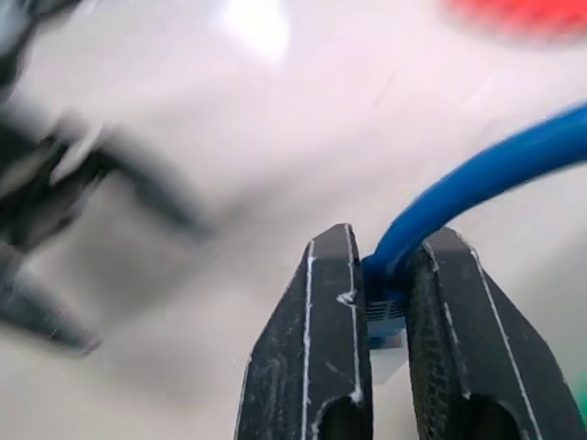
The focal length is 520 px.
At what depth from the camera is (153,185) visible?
0.749ft

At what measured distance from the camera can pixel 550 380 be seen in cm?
6.1

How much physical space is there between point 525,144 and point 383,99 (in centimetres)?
32.3

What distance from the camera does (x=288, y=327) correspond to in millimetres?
69

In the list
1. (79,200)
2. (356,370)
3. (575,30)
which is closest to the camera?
(356,370)

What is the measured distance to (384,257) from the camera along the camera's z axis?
0.262 feet

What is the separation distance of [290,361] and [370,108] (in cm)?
32.0

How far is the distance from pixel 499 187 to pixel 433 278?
0.02 meters

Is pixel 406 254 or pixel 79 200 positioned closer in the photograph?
pixel 406 254

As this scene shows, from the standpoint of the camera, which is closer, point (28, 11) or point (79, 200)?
point (28, 11)

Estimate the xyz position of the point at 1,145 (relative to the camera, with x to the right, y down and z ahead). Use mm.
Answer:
(-107, -28, 196)

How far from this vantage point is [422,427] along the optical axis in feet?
0.24

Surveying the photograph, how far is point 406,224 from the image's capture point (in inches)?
2.89

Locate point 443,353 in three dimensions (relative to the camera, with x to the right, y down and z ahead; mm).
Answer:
(18, 16, 63)

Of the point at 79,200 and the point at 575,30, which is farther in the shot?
the point at 575,30

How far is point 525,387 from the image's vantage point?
0.06 meters

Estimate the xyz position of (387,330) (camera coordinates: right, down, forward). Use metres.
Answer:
(0.017, 0.020, 0.095)

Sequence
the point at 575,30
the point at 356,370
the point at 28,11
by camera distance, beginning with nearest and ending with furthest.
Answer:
the point at 356,370 < the point at 28,11 < the point at 575,30

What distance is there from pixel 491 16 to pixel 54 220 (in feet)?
1.31

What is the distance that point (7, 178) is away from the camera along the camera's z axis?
0.20m

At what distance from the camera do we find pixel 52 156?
216 millimetres
